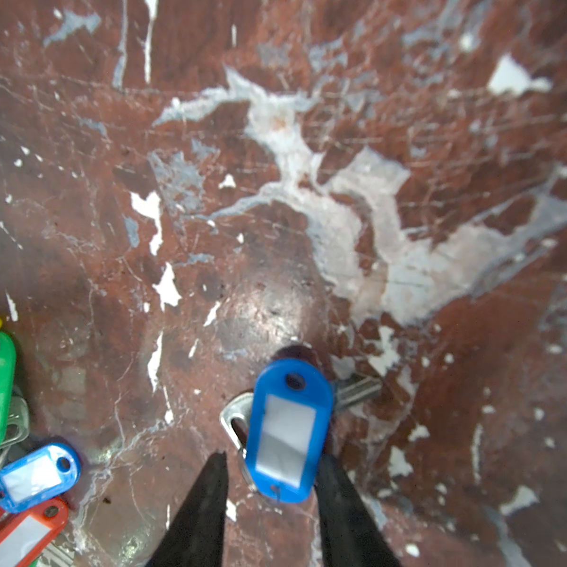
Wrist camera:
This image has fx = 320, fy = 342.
Q: how much left or right till im lined up with the blue tag @ <288, 426>
I need it in m.
A: 0.006 meters to the right
